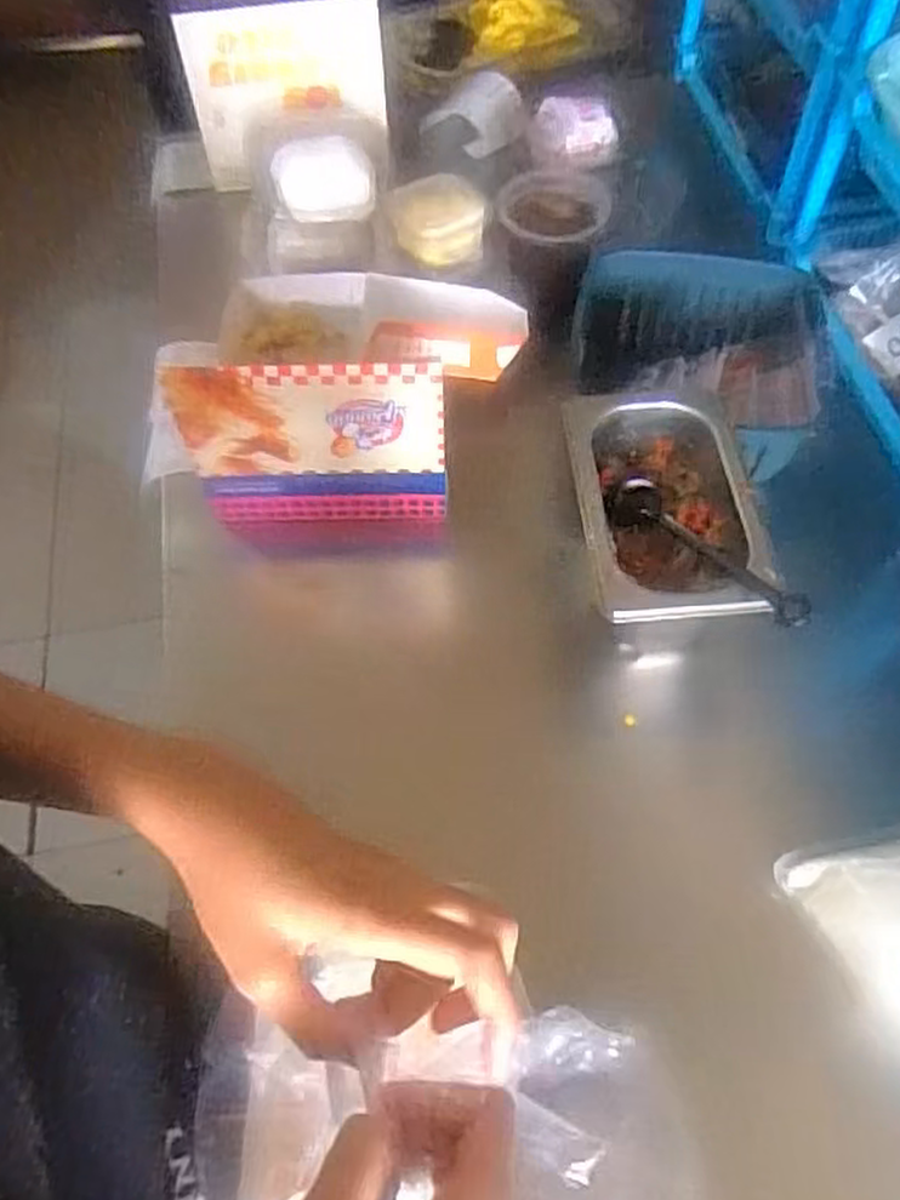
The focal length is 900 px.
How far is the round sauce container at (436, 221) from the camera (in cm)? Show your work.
Endpoints: (388, 218), (487, 218)
Physical size ≈ 8.5 cm
Size in the image = 487 − 388 = 99 px
Depth = focal length × physical size ÷ size in the image = 900 × 8.5 ÷ 99 = 77.3 cm
